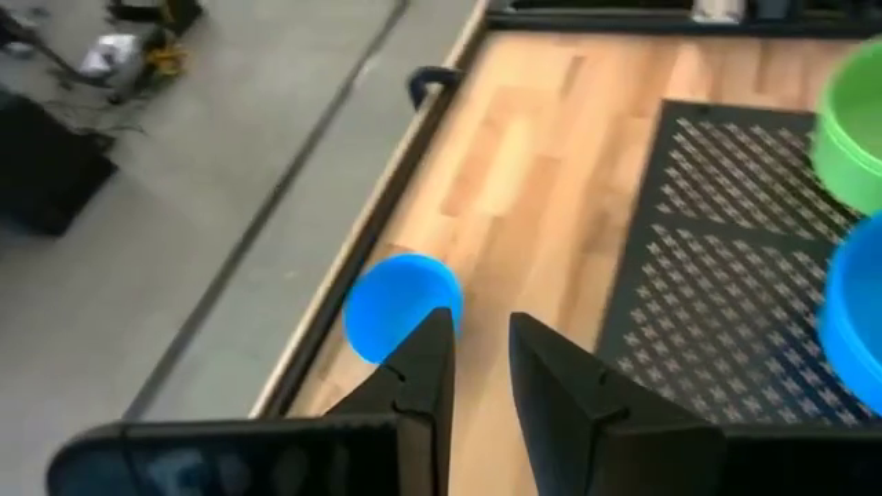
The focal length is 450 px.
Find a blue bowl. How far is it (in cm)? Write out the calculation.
Location: (408, 284)
Edges: (343, 325), (457, 284)
Size in pixels = √((457 - 343)² + (325 - 284)²) = 121 px
Real size ≈ 12.1 cm
Depth = focal length × real size / size in pixels = 450 × 12.1 / 121 = 45.0 cm
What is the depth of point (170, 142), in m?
2.282
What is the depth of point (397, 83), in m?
2.038
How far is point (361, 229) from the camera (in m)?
0.541
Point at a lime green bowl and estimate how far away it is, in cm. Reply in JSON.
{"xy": [846, 146], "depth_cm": 23.6}
